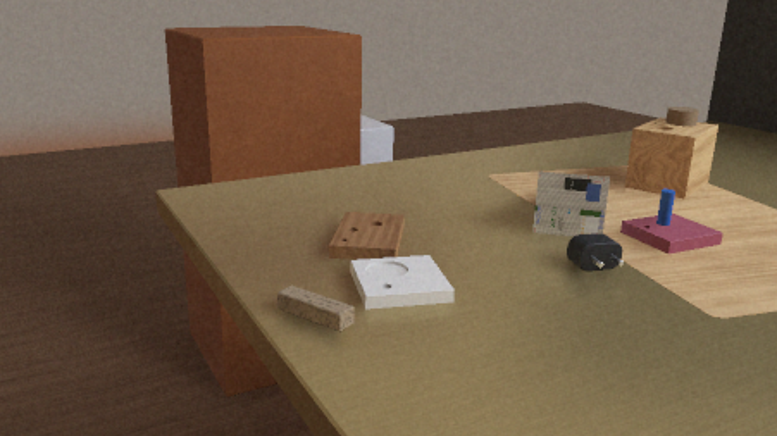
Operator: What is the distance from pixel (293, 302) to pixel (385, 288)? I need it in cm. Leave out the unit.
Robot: 7.6
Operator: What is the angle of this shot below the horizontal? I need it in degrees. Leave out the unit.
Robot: 19
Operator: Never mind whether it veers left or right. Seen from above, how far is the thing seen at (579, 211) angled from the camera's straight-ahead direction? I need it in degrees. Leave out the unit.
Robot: 13
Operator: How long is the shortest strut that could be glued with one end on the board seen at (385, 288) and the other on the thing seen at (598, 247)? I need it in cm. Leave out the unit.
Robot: 12.4
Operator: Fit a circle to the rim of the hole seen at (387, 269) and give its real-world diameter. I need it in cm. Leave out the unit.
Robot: 3.5
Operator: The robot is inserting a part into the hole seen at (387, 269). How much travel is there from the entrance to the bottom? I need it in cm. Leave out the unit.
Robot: 0.3
